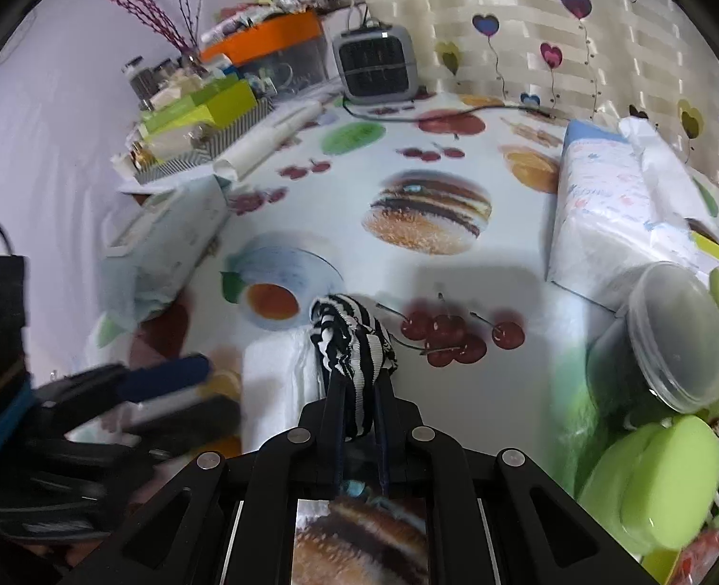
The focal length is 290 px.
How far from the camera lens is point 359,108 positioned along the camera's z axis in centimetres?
39.9

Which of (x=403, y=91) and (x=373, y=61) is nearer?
(x=373, y=61)

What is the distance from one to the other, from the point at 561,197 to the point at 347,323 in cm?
14.9

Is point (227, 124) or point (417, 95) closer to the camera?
point (417, 95)

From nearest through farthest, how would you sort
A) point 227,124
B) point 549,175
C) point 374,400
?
point 374,400, point 549,175, point 227,124

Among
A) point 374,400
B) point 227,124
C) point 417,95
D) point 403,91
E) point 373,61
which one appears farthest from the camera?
point 227,124

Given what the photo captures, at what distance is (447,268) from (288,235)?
0.133 metres

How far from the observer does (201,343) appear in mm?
192

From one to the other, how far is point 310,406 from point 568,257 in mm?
147

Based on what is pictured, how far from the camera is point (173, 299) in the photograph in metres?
0.220

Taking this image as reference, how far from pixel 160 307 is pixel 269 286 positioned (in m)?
0.106

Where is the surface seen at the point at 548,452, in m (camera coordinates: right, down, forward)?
(0.091, 0.075, 0.102)

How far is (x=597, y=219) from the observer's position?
0.102m

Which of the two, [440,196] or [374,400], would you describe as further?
[440,196]

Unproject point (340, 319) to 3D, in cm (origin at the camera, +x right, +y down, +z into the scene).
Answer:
(-0.8, 1.2, 12.7)

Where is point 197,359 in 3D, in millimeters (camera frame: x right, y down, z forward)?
(-91, 37, 144)

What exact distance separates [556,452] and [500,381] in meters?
0.049

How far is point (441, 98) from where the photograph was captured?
1.215ft

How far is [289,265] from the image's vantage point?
0.214m

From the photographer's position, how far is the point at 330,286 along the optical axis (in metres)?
0.192

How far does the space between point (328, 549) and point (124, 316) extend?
0.230 meters

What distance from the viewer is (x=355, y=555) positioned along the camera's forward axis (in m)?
0.095

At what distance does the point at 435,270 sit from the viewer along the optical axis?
0.589ft
